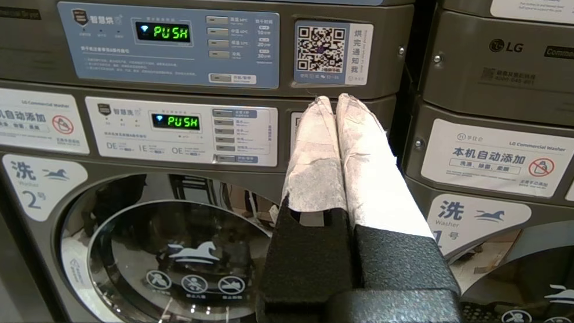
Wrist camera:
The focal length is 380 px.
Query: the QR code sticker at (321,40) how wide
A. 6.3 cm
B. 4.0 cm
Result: A
